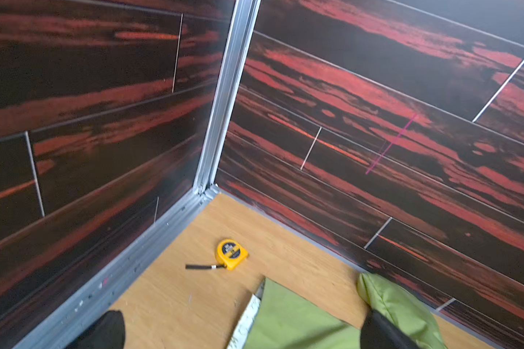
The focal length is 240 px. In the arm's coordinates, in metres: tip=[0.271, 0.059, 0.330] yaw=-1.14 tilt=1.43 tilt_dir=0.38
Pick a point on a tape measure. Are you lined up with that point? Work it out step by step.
Tape measure: pixel (230, 255)
Going straight down, the gripper lands: below the picture
Gap right in the picture ~ 0.079 m
Gap up in the picture ~ 0.292 m
Picture right, in the arm's axes = (cos(yaw), sin(yaw)) = (cos(-1.14), sin(-1.14)) = (0.418, -0.909)
Picture up, in the arm's axes = (-sin(yaw), cos(yaw)) = (0.909, 0.418)
Move = gap right * picture right + gap up * picture up = 0.079 * (0.418, -0.909) + 0.292 * (0.909, 0.418) = (0.298, 0.050) m
Goal = tip + move = (0.271, 0.059) + (0.298, 0.050) = (0.569, 0.109) m
Distance to move = sqrt(0.298**2 + 0.050**2) = 0.302 m
Lined up (within 0.02 m)? 0.302 >= 0.02, so no
